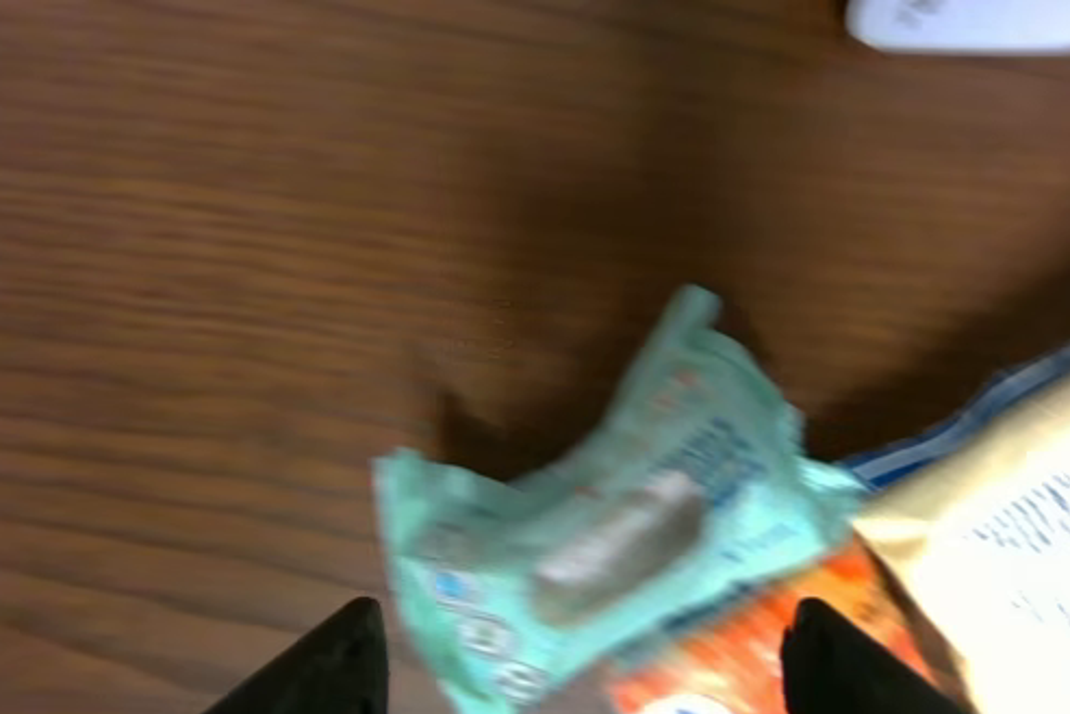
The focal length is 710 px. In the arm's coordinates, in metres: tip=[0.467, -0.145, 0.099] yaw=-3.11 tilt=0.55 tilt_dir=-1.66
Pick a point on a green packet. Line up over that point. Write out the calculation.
Green packet: pixel (543, 563)
Spot straight below the gripper: (553, 564)
Gap right in the image ~ -0.002 m
Gap up in the image ~ 0.000 m
Image right, in the arm's axes = (cos(yaw), sin(yaw)) = (cos(-3.11), sin(-3.11)) = (-1.000, -0.032)
Image up, in the arm's axes = (-sin(yaw), cos(yaw)) = (0.032, -1.000)
Move = gap right * image right + gap up * image up = -0.002 * (-1.000, -0.032) + 0.000 * (0.032, -1.000) = (0.002, 0.000) m
Target = tip + move = (0.467, -0.145) + (0.002, 0.000) = (0.469, -0.145) m
Length of the move = sqrt(0.002**2 + 0.000**2) = 0.002 m
Lined up before the move (within 0.02 m)? 0.002 < 0.02, so yes
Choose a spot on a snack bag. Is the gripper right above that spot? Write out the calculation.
Snack bag: pixel (697, 697)
Spot straight below the gripper: (553, 564)
Gap right in the image ~ 0.036 m
Gap up in the image ~ -0.033 m
Image right, in the arm's axes = (cos(yaw), sin(yaw)) = (cos(-3.11), sin(-3.11)) = (-1.000, -0.032)
Image up, in the arm's axes = (-sin(yaw), cos(yaw)) = (0.032, -1.000)
Move = gap right * image right + gap up * image up = 0.036 * (-1.000, -0.032) + (-0.033) * (0.032, -1.000) = (-0.037, 0.032) m
Target = tip + move = (0.467, -0.145) + (-0.037, 0.032) = (0.430, -0.113) m
Length of the move = sqrt((-0.037)**2 + 0.032**2) = 0.049 m
Lined up (within 0.02 m)? 0.049 >= 0.02, so no
